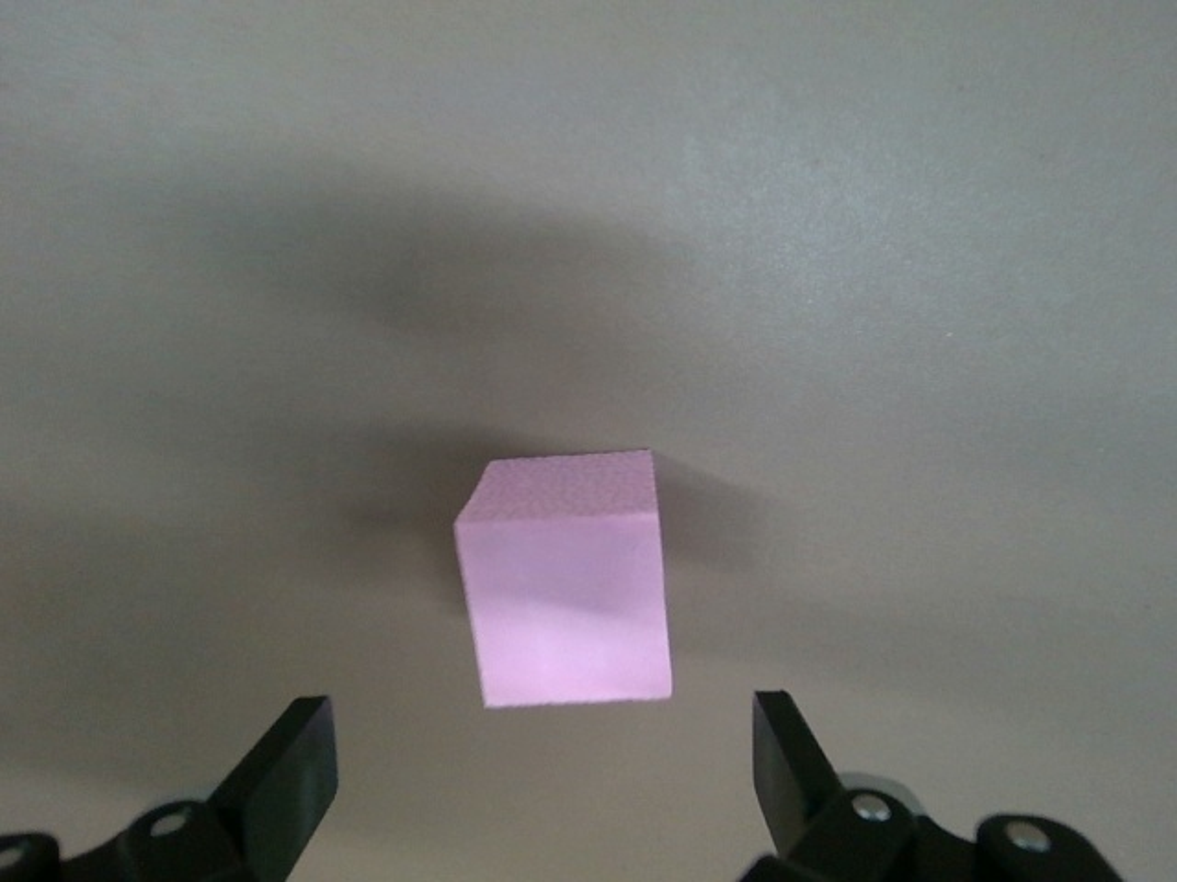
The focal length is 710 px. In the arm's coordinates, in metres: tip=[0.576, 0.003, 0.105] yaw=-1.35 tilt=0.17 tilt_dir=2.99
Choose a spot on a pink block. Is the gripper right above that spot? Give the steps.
Pink block: at (558, 531)
Going straight down, the gripper lands at: (565, 598)
Gap right in the image: about -0.002 m
Gap up in the image: about 0.022 m
Image right, in the arm's axes = (cos(yaw), sin(yaw)) = (cos(-1.35), sin(-1.35)) = (0.219, -0.976)
Image up, in the arm's axes = (-sin(yaw), cos(yaw)) = (0.976, 0.219)
Move = gap right * image right + gap up * image up = -0.002 * (0.219, -0.976) + 0.022 * (0.976, 0.219) = (0.021, 0.007) m
Target = tip + move = (0.576, 0.003) + (0.021, 0.007) = (0.597, 0.010) m
Length of the move = sqrt(0.021^2 + 0.007^2) = 0.022 m
Lined up (within 0.02 m)? 0.022 >= 0.02, so no
